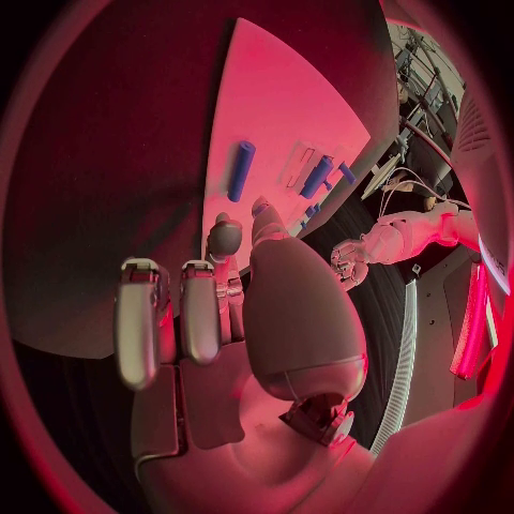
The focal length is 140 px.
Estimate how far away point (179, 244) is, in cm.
16.2
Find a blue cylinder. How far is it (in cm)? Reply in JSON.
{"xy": [246, 150], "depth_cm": 10.3}
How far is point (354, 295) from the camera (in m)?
1.245
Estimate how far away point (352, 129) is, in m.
0.177
